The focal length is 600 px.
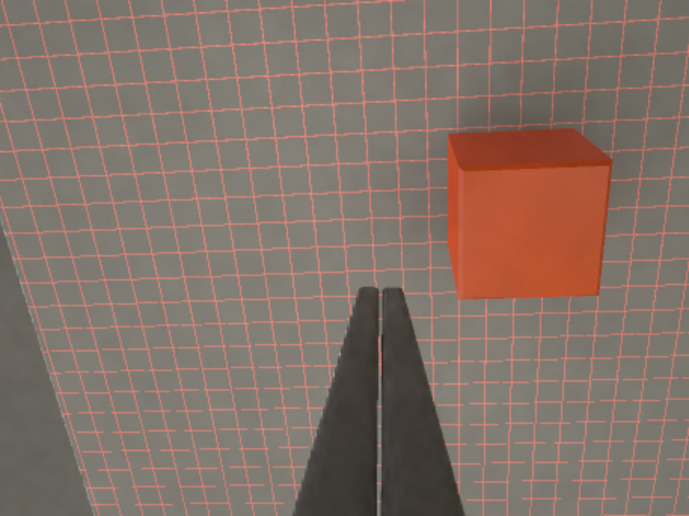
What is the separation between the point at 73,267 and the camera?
0.216 meters

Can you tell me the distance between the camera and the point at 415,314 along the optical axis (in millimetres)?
213

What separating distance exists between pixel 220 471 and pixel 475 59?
0.613ft

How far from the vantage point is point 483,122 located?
183 mm

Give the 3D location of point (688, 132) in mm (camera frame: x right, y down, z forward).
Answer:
(106, -39, 179)

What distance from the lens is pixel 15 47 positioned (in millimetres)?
185

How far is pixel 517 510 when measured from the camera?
24.8 centimetres

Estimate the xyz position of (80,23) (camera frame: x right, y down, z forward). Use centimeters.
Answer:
(-7.9, -7.0, 18.1)

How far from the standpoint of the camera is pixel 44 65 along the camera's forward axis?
0.187 m

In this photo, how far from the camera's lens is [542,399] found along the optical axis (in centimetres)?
22.4

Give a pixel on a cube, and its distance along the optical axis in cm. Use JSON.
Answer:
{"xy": [526, 213], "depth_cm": 15.4}

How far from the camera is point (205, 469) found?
251 millimetres

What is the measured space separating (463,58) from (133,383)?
0.169 m
